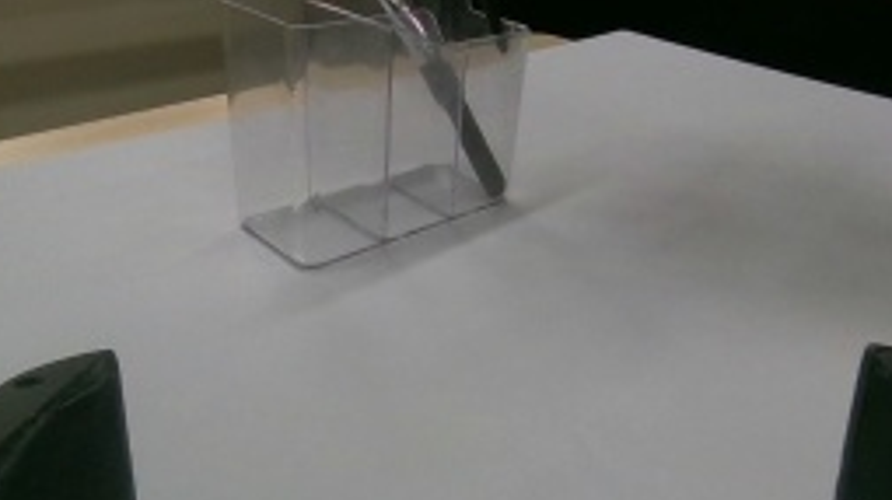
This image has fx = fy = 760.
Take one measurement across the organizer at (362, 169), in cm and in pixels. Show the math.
Real size ≈ 13.2 cm
Edges: (233, 134), (518, 105)
Size in pixels = √((518 - 233)² + (134 - 105)²) = 286 px
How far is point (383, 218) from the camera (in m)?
0.336
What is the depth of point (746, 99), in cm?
54.4
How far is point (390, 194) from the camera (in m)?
0.332
